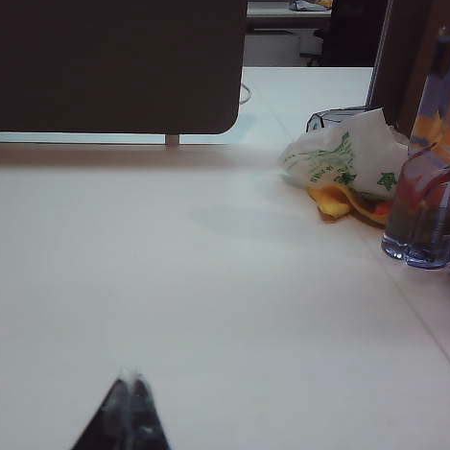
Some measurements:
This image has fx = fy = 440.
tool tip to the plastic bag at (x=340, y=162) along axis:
13.8 in
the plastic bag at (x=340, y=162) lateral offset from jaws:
7.4 in to the right
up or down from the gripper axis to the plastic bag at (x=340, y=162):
down
